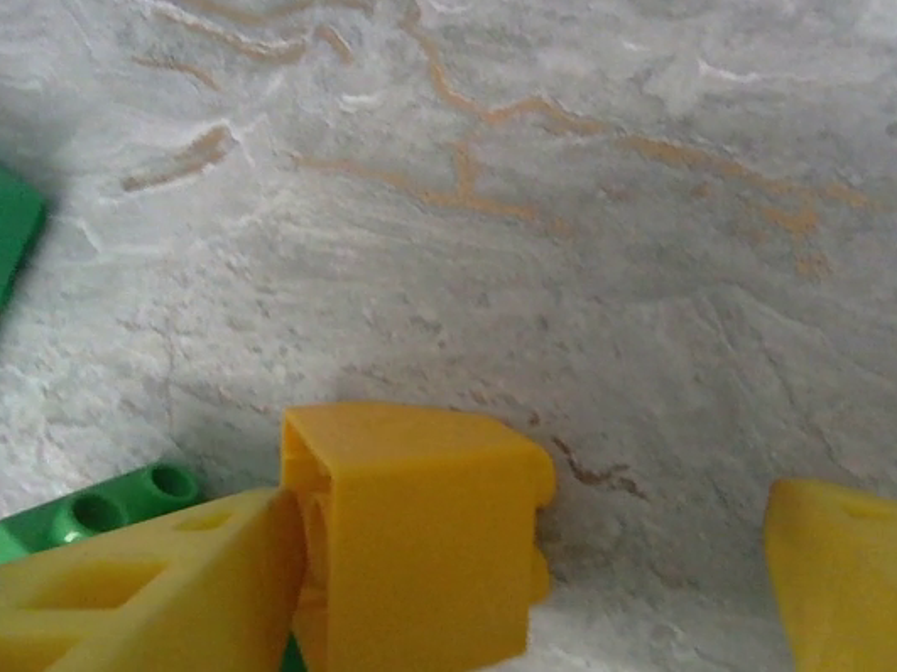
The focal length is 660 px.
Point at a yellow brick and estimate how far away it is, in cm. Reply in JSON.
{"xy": [421, 498], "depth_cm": 8.2}
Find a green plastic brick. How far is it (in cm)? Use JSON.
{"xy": [12, 203], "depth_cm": 11.2}
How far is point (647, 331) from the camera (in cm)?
10.1
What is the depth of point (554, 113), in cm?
10.3
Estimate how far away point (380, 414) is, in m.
0.102
